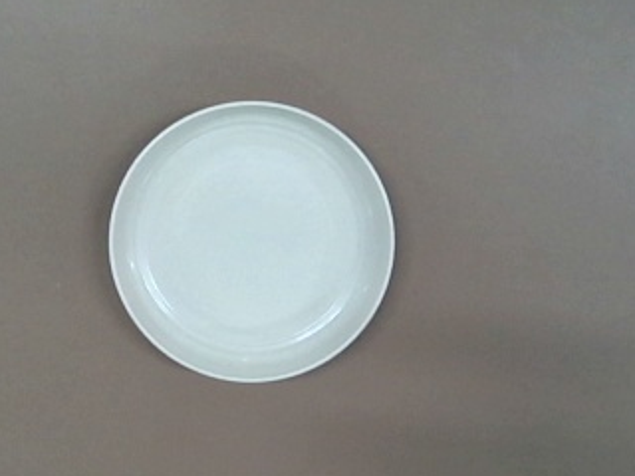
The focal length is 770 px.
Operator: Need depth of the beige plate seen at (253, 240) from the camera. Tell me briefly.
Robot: I'd say 55.3 centimetres.
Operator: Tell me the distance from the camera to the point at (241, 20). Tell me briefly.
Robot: Somewhere near 53.4 centimetres.
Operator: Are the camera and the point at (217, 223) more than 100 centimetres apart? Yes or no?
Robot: no
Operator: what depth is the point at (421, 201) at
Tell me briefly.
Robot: About 56.5 centimetres from the camera.
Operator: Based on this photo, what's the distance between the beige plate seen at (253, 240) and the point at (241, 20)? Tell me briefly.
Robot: ~15.1 centimetres
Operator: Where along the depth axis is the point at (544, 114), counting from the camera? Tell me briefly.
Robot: 56.3 centimetres.
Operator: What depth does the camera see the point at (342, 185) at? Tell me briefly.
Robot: Depth: 54.7 centimetres.
